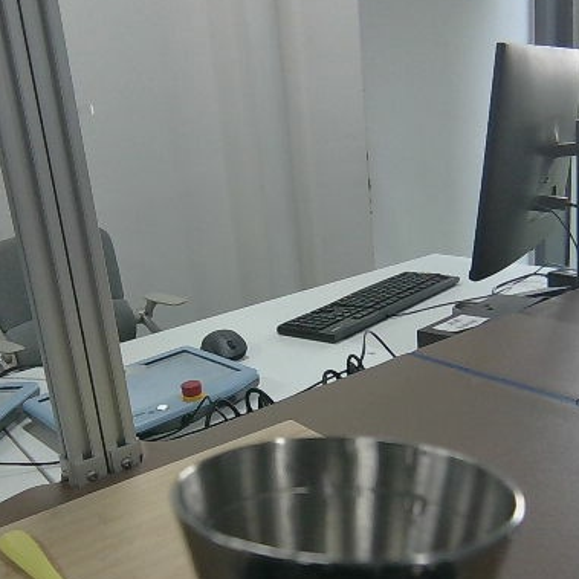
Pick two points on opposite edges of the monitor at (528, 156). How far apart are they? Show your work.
True size ~ 31.3 cm
Opposite edges: (516, 260), (541, 46)
Apparent size = sqrt((541 - 516)**2 + (260 - 46)**2) = 215 px
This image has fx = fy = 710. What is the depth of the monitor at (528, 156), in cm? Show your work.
Distance from the camera = focal length * true size / apparent size = 710 * 31.3 / 215 = 103.4 cm
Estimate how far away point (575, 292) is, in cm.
103.2
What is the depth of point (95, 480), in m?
0.618
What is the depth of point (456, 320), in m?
1.083
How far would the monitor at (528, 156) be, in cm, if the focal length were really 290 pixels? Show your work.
Distance from the camera = focal length * true size / apparent size = 290 * 31.3 / 215 = 42.2 cm
